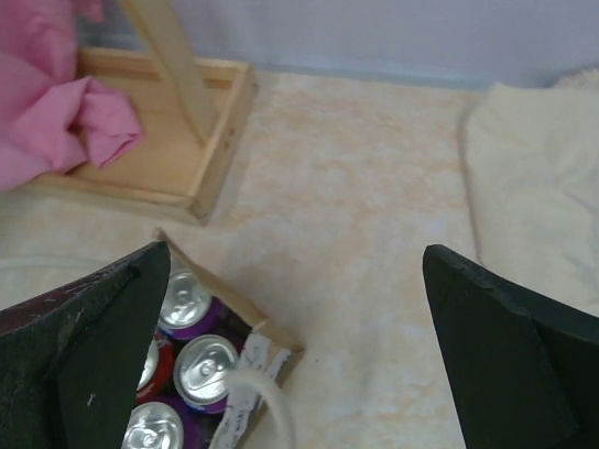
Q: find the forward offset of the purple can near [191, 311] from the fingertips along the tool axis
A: About 8.0 cm along the axis.
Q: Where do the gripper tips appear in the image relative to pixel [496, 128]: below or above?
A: The gripper tips appear below pixel [496, 128] in the image.
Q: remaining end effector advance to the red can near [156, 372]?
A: 3.2 cm from the fingertips.
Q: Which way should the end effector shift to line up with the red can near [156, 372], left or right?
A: Hmm, left.
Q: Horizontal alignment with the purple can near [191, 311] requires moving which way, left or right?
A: The purple can near [191, 311]? left.
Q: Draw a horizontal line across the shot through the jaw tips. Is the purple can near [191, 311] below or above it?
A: The purple can near [191, 311] appears below the jaw tips in the shot.
